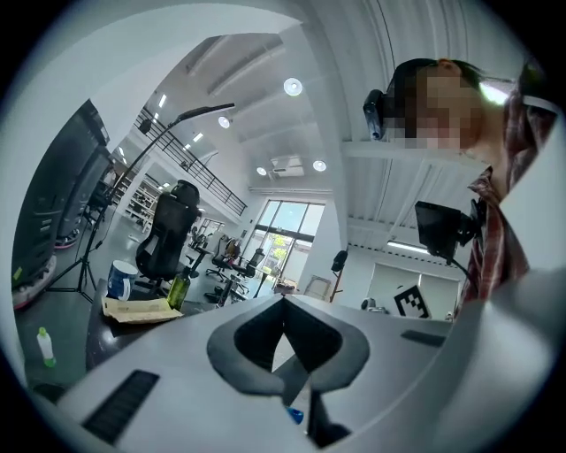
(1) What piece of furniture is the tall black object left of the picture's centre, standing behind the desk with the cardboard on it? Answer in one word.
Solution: Chair
(2) Depth to the point at column 304, row 243, please. Measure in centimetres. Answer in a sentence.
Solution: The z-distance from the camera to the point at column 304, row 243 is 506cm.
(3) From the camera, how far is the point at column 305, row 119 in centimetres? Answer in a sentence.
Solution: The camera sees the point at column 305, row 119 at a depth of 334cm.
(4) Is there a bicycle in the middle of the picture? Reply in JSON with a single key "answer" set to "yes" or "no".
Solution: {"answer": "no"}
(5) Estimate the distance from the camera to the green bottle at pixel column 179, row 289. Measure in centimetres. Answer in a sentence.
Solution: In camera coordinates, the green bottle at pixel column 179, row 289 has a depth of 35cm.
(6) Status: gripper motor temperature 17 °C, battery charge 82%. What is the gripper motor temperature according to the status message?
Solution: The gripper motor temperature is 17 °C.
(7) Say how far the point at column 338, row 204 is from the green bottle at pixel column 179, row 289. Measure in centimetres. Answer in a sentence.
Solution: From the point at column 338, row 204 to the green bottle at pixel column 179, row 289 it is 259cm.
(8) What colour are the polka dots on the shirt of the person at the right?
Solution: There are no polka dots; the shirt is plaid.
